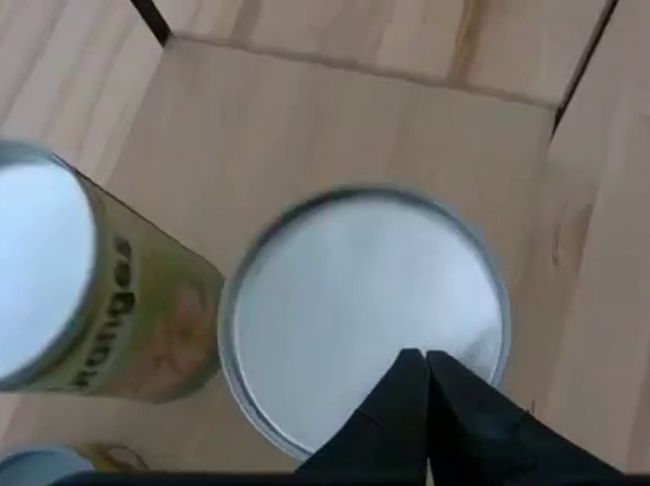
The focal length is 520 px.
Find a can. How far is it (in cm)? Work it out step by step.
Pixel: (45, 296)
Endpoints: (44, 391), (52, 153)
Apparent size = √((52 − 44)² + (391 − 153)²) = 238 px
True size ≈ 6.5 cm
Depth = focal length × true size ÷ apparent size = 520 × 6.5 ÷ 238 = 14.2 cm
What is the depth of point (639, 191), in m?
0.274
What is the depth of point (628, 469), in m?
0.241
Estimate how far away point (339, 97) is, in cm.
25.1
